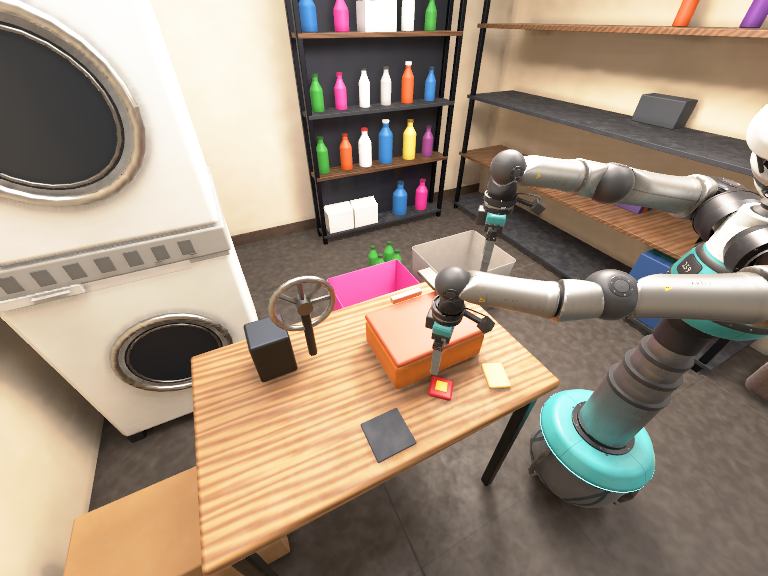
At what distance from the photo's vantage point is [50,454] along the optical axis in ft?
3.885

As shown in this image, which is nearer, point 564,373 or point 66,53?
point 66,53

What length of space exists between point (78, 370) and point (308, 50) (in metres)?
2.129

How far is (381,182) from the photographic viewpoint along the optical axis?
288.5 centimetres

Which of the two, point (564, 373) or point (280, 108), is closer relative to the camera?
point (564, 373)

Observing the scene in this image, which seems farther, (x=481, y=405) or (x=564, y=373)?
(x=564, y=373)

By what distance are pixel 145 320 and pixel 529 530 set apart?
1.615 metres

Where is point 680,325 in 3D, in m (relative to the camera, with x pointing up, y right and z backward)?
(-0.089, 0.704, -0.776)

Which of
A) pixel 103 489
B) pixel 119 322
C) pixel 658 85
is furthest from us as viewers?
pixel 658 85

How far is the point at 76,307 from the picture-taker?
104.2 centimetres

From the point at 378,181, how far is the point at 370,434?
245.9 cm

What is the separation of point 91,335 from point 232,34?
1940 mm

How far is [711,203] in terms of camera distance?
0.721 metres

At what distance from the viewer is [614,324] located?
6.807ft

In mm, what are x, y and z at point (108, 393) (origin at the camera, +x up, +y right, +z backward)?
(-411, -1072, -1272)

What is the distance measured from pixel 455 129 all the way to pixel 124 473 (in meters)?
3.366

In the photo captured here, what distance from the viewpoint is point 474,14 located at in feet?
8.452

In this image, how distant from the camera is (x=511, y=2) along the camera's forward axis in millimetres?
2651

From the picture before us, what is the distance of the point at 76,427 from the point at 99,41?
4.757 ft

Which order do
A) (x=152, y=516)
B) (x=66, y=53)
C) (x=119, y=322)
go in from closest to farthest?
(x=66, y=53)
(x=152, y=516)
(x=119, y=322)

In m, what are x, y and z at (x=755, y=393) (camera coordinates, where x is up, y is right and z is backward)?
(-0.536, 1.888, -1.660)

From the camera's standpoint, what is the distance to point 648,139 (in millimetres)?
1726

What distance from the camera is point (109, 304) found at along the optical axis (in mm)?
1082
